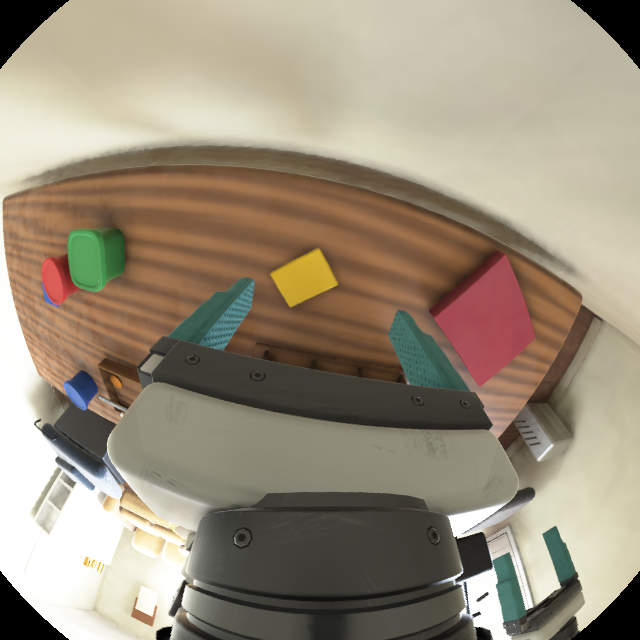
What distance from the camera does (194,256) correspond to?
9.82 inches

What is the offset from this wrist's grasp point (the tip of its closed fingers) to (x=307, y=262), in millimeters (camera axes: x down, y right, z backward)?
(-50, -16, -62)

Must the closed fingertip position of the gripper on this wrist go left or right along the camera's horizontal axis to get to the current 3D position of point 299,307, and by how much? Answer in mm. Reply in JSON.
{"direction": "left", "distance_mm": 26}

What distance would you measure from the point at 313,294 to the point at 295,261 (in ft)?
0.134

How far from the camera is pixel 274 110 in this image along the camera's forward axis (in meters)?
0.107

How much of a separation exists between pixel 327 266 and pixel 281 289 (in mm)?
55

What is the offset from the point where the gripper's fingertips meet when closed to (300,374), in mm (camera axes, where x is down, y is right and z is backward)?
(26, -9, 113)

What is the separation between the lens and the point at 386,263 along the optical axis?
9.89 inches

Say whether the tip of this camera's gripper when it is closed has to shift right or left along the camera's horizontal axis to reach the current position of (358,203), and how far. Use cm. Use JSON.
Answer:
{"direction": "right", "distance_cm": 3.5}

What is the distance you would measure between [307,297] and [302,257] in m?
0.044

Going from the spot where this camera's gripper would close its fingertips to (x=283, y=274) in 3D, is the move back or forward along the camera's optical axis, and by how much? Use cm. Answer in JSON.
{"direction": "forward", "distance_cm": 6.8}

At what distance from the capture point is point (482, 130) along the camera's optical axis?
0.218 feet

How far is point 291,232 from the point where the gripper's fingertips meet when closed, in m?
0.102

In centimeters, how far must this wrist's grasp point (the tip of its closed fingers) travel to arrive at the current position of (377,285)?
10.2

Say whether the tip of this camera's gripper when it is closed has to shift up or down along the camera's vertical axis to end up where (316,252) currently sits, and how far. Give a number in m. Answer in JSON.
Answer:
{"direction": "up", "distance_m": 0.060}

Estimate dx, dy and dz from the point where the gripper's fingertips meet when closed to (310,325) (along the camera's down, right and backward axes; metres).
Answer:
(0.016, -0.014, -0.100)

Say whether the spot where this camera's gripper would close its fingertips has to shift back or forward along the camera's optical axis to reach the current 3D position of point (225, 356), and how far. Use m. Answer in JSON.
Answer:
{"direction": "back", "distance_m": 0.114}

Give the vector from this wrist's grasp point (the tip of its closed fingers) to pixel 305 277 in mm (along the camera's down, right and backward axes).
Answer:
(-36, -19, -70)

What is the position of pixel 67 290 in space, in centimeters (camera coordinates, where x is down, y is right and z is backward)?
(-4.3, -37.1, -22.1)

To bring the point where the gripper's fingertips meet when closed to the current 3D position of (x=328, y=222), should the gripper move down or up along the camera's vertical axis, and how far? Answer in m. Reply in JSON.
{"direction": "up", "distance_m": 0.089}
